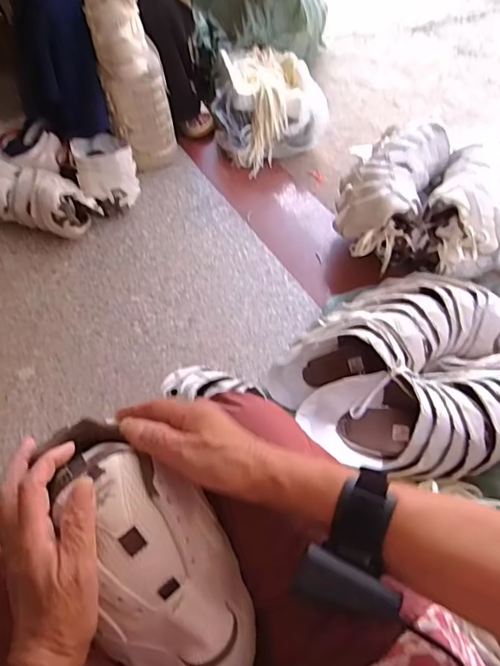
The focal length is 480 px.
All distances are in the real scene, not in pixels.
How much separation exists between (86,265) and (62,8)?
1.944 feet

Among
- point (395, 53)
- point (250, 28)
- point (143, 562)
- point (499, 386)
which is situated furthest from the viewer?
point (395, 53)

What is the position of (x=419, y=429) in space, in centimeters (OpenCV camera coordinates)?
(26.5, 15.1, 75.1)

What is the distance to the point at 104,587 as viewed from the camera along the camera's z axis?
35.0 centimetres

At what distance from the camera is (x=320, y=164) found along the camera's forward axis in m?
1.451

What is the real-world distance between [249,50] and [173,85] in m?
0.339

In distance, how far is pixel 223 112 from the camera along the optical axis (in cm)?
139.0

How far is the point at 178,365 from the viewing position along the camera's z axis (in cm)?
101.0

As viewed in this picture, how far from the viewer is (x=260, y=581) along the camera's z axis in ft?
1.334

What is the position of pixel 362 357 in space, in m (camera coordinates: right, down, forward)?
(0.213, 0.046, 0.906)

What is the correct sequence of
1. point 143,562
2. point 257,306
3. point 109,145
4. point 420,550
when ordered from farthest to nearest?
1. point 109,145
2. point 257,306
3. point 143,562
4. point 420,550

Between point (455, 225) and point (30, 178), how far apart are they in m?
0.971

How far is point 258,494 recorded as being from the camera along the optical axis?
34.6 cm

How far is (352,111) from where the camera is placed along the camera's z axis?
173.7 centimetres

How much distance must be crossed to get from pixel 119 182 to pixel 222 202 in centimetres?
27.2

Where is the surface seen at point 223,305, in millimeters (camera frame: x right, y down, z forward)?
(-60, -64, 1102)

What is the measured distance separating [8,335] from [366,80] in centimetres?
166.9

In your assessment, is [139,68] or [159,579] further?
[139,68]

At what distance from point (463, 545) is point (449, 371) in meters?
0.653

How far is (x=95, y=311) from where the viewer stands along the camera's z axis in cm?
108.8

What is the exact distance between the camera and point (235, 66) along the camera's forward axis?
1.474 metres

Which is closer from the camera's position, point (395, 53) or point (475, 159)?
point (475, 159)
